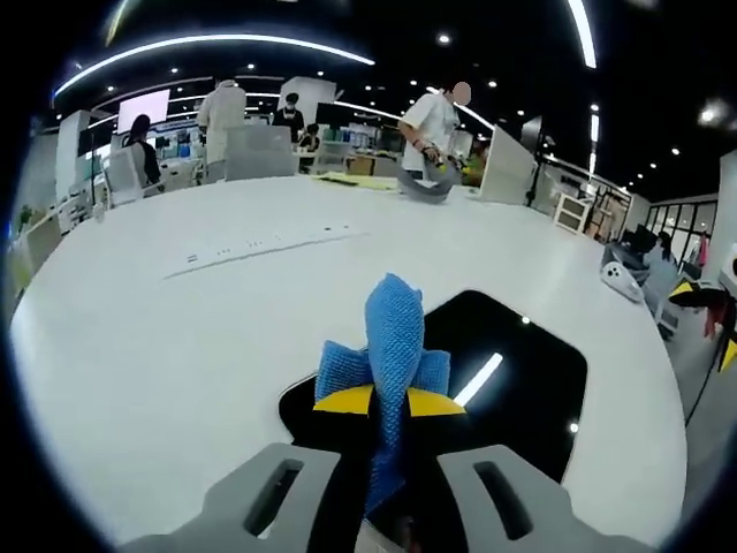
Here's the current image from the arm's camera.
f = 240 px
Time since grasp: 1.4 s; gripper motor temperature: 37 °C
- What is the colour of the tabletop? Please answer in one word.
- White
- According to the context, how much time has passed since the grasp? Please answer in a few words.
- 1.4 s
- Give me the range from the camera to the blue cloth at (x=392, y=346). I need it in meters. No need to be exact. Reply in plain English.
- About 0.11m from the camera.
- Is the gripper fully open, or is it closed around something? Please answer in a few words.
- Closed around something
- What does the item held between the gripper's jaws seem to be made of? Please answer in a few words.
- Woven fabric
